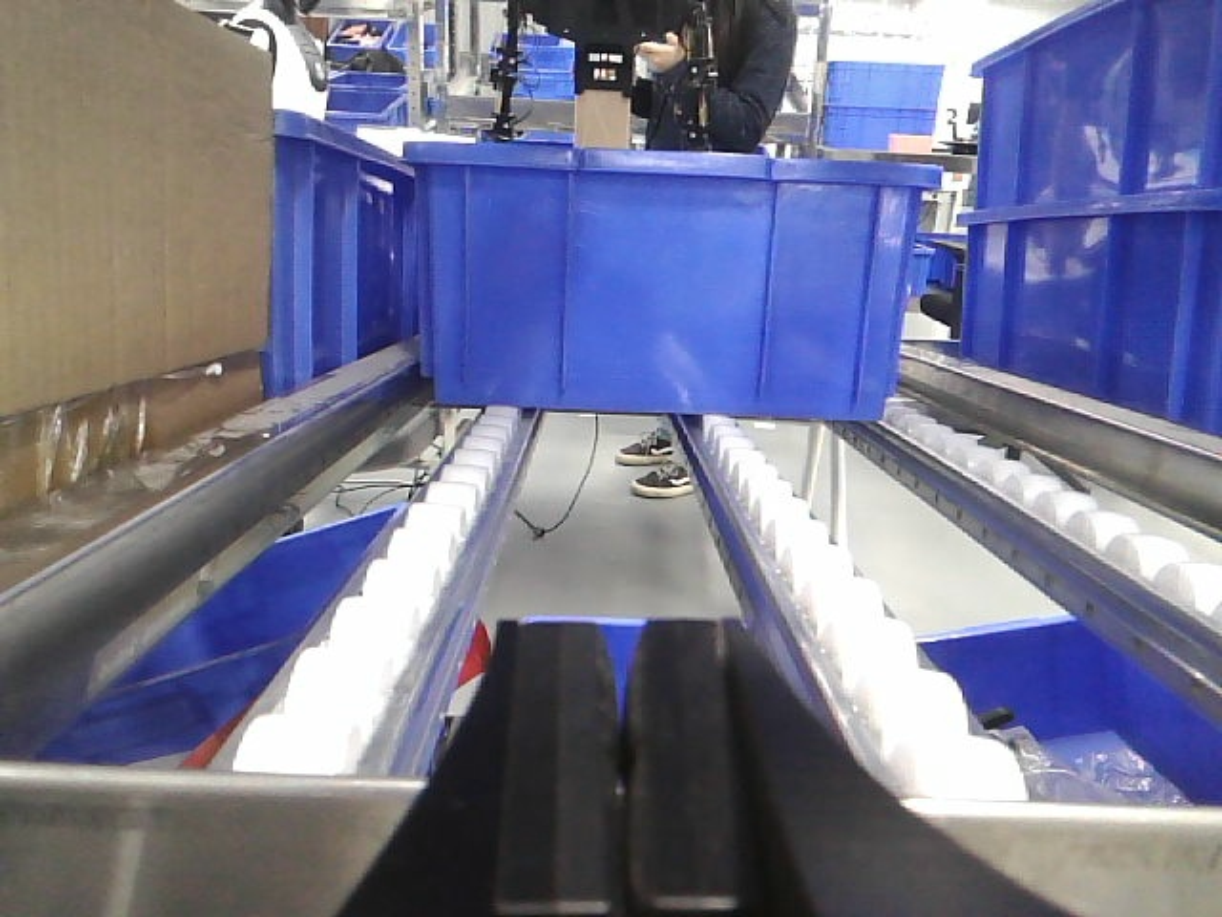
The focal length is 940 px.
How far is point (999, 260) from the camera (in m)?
0.921
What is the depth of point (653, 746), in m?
0.087
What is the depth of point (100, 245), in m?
0.333
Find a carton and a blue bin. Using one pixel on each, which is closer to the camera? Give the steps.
Carton: at (115, 211), depth: about 34.1 cm
Blue bin: at (669, 279), depth: about 62.8 cm
Compare the depths: 34.1 < 62.8
Answer: carton
